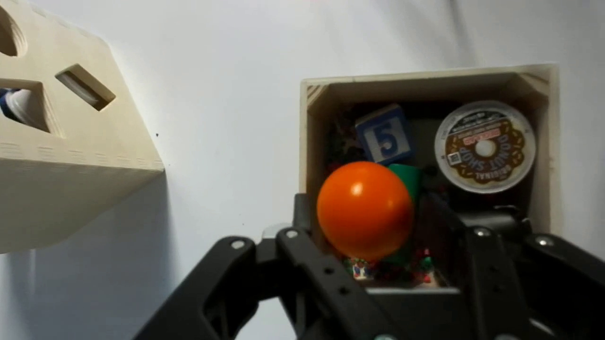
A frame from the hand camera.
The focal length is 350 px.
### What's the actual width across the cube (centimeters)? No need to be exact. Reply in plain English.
My estimate is 3 centimeters.

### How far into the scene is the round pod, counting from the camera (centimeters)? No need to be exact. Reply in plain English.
Depth: 18 centimeters.

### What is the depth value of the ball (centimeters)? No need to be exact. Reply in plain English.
The depth is 16 centimeters.

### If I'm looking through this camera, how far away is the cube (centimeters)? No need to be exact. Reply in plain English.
21 centimeters from the camera.

